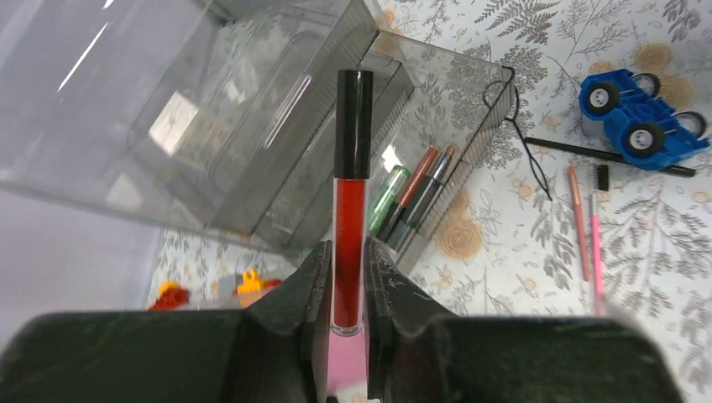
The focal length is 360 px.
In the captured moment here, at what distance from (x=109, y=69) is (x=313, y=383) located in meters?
0.639

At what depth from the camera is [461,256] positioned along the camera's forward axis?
0.360 meters

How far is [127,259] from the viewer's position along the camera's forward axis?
553mm

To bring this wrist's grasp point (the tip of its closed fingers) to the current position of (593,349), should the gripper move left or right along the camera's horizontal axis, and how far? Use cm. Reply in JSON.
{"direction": "right", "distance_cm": 2.3}

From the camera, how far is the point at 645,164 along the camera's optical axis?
0.282 m

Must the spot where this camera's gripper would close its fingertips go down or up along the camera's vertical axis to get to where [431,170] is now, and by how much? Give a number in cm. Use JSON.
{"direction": "up", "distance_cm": 5.1}

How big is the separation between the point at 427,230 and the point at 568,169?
0.147 meters

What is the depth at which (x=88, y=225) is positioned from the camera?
19.96 inches

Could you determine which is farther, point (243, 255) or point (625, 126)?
point (243, 255)

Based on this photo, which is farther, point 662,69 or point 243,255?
point 243,255

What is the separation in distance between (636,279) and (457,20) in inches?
13.33

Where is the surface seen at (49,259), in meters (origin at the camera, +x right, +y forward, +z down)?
(-0.402, 0.465, 0.071)

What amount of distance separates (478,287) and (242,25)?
1.935ft

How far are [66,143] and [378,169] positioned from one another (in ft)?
1.391

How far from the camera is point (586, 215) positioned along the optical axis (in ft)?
1.052

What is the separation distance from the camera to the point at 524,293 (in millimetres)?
326

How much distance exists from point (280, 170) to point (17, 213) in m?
0.366

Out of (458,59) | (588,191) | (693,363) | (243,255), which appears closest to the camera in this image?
(693,363)

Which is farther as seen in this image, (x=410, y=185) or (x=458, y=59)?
(x=458, y=59)

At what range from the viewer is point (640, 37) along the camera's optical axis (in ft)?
1.115

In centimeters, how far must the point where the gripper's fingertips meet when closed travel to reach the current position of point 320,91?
20.9

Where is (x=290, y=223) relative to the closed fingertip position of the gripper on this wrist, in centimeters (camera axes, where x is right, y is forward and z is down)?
(-6.9, 23.1, 0.1)

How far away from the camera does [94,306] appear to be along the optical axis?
0.512 meters

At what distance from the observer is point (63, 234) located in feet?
1.575

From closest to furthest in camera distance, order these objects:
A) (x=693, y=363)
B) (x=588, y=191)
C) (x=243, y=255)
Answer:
1. (x=693, y=363)
2. (x=588, y=191)
3. (x=243, y=255)

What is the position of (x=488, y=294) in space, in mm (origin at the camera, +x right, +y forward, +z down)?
(123, 339, 84)

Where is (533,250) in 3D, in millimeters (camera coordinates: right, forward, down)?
(162, 332, 42)
